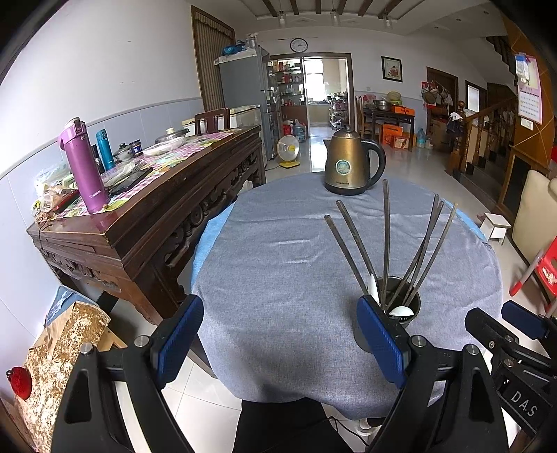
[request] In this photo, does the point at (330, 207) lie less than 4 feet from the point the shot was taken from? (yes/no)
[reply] yes
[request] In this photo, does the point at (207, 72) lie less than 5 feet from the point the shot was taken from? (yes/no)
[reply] no
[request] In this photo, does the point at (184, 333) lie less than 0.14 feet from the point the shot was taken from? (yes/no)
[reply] no
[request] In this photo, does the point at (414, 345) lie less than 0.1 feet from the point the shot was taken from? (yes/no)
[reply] no
